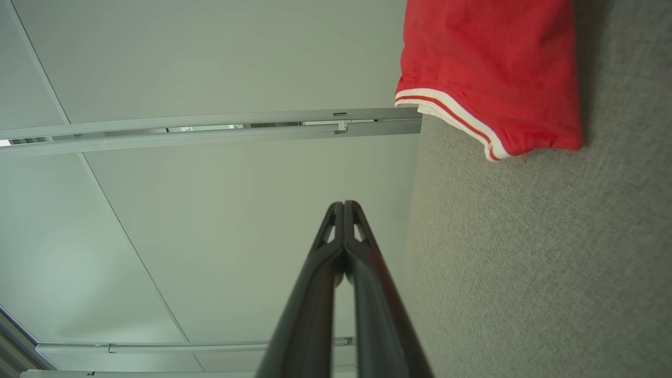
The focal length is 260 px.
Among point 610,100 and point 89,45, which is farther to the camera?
point 89,45

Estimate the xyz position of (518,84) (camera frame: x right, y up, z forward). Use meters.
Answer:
(0.093, 0.052, 0.129)

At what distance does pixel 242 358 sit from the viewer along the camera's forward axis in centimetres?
110.4

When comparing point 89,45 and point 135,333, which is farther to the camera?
point 135,333

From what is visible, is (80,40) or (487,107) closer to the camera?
(487,107)

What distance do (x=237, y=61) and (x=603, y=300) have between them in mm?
667

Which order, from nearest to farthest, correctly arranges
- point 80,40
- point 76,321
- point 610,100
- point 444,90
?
point 610,100 → point 444,90 → point 80,40 → point 76,321

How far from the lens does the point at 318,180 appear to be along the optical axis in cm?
71.4

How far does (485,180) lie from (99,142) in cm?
83.5

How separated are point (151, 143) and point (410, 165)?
667 millimetres

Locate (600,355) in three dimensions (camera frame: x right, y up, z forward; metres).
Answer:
(0.131, -0.084, 0.120)

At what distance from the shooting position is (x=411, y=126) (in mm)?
653

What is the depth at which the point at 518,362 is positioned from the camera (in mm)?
174

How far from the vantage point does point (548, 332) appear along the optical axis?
0.150 meters

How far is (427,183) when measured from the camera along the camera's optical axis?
32.2 cm

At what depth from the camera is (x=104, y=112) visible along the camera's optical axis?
61.0 cm

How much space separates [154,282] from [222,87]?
0.730 meters

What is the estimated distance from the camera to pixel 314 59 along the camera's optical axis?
577mm

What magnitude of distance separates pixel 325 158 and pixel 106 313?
1.064 metres

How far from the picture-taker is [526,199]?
162 mm

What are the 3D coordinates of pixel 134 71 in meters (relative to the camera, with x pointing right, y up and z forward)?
(-0.461, 0.264, 0.571)

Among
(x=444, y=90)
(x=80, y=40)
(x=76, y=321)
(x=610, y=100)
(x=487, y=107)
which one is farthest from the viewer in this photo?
(x=76, y=321)

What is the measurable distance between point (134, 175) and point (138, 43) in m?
0.338
